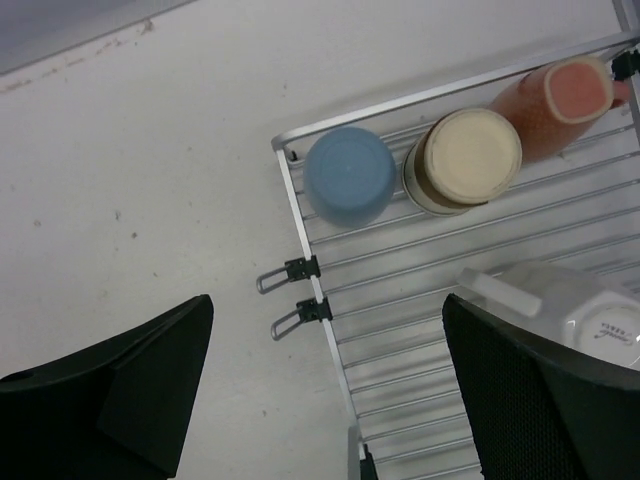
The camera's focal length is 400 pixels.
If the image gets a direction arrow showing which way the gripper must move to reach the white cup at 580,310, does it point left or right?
Right
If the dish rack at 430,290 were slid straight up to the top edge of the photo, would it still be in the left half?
No
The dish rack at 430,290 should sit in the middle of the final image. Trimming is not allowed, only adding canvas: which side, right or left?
Right
